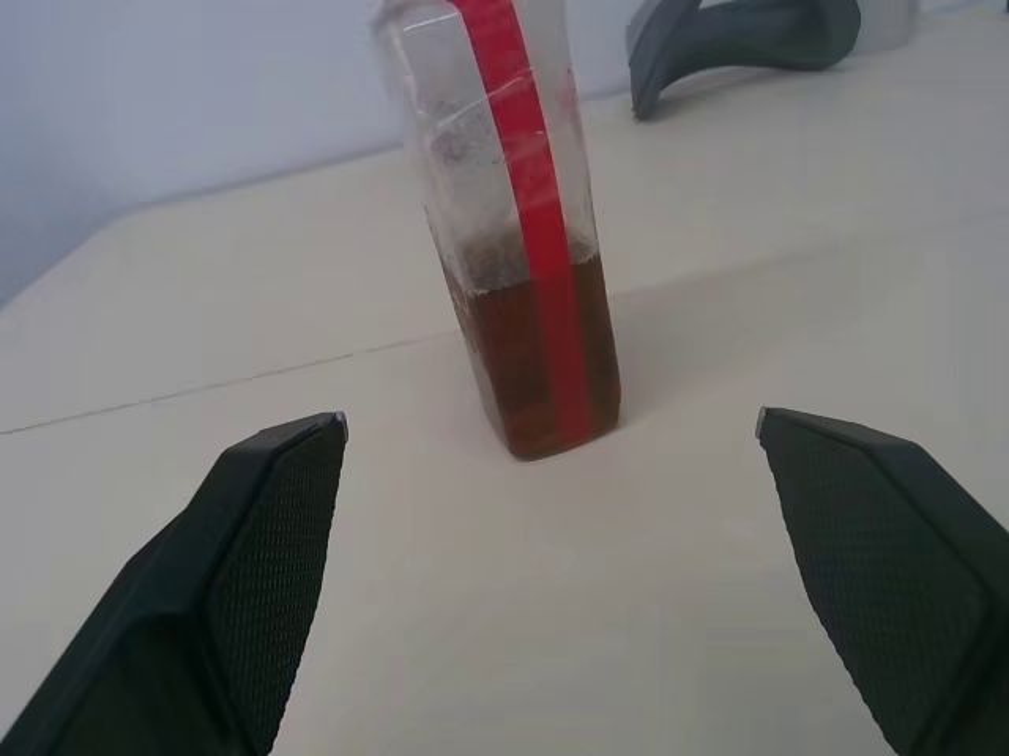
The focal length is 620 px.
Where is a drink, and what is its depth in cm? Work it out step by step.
Pixel: (538, 355)
Opposite edges: (430, 234), (592, 211)
Apparent size = √((592 - 430)² + (234 - 211)²) = 164 px
True size ≈ 4.8 cm
Distance from the camera = focal length × true size / apparent size = 620 × 4.8 / 164 = 18.1 cm
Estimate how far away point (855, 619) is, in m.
0.076
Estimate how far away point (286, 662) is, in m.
0.074
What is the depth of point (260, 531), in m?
0.067
